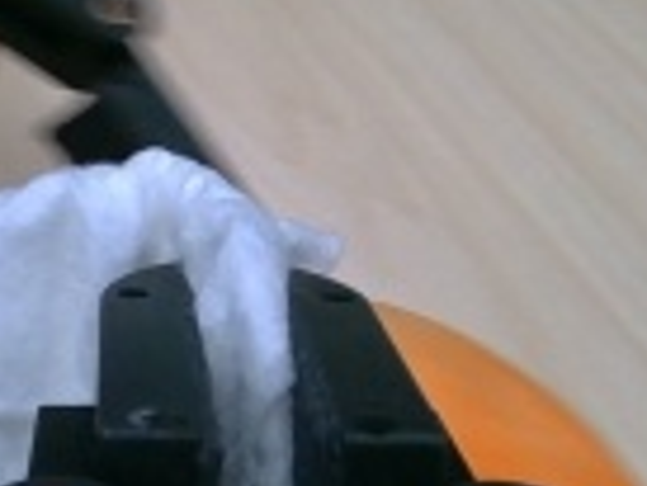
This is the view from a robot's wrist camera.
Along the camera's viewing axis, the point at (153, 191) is 9.8 cm out.
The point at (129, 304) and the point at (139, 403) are 1.7 cm apart.
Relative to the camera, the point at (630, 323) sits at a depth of 28.9 cm.
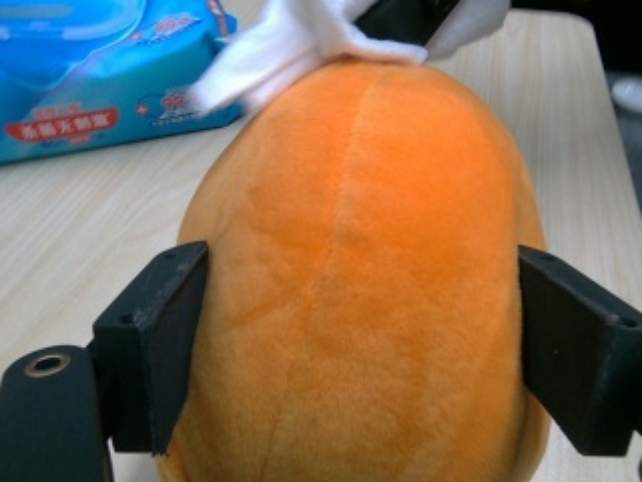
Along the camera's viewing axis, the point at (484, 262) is 7.4 cm out.
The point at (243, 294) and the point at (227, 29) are 25.1 cm apart.
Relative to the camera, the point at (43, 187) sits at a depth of 24.8 cm.
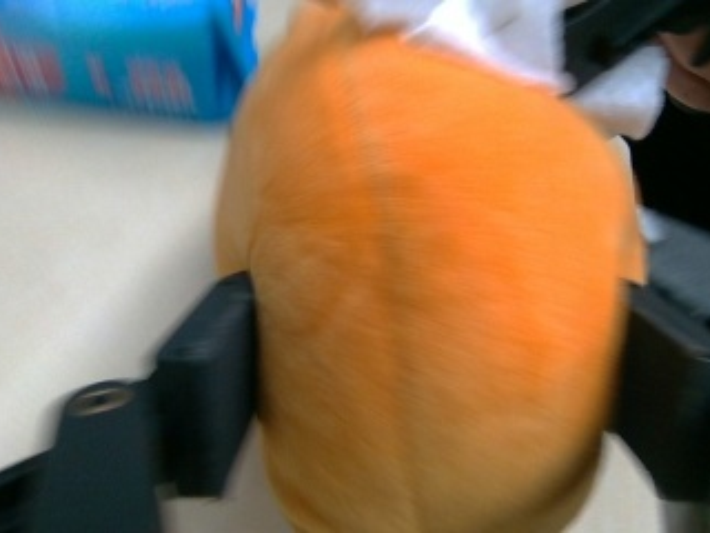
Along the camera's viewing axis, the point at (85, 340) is 16.0 cm out.
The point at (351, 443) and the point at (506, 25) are 8.5 cm apart.
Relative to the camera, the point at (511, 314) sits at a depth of 6.3 cm.
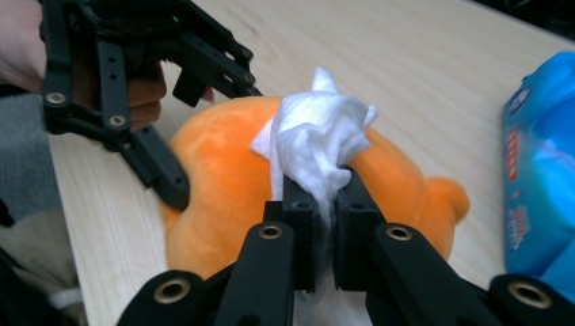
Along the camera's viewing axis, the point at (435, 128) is 28.6 cm out.
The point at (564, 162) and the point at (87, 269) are 32.2 cm apart.
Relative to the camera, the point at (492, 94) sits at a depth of 31.9 cm.
